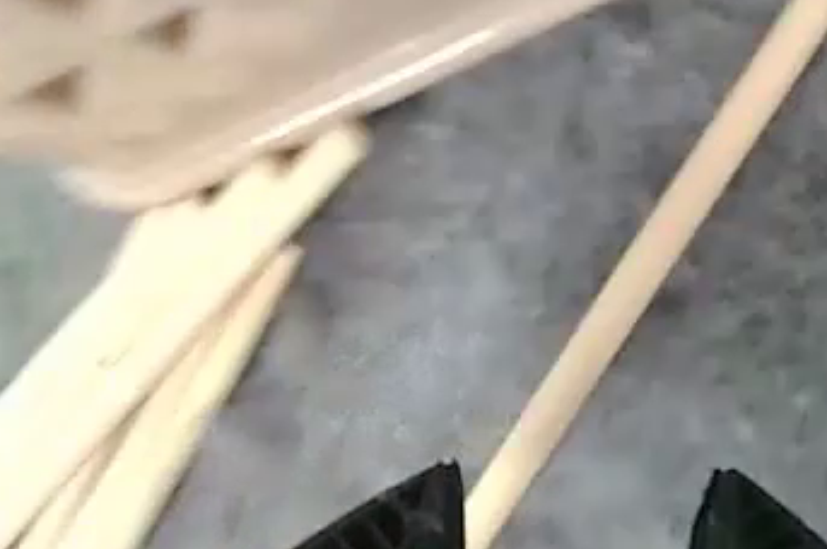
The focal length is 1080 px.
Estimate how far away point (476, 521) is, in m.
0.149
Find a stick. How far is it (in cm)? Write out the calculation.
Location: (126, 502)
Edges: (85, 511), (140, 542)
Size in the image = sqrt((140 - 85)^2 + (542 - 511)^2) = 63 px
Real size: about 1.0 cm
Depth = focal length * real size / size in the image = 1080 * 1.0 / 63 = 17.1 cm
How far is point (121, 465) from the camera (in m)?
0.167
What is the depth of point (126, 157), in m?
0.153
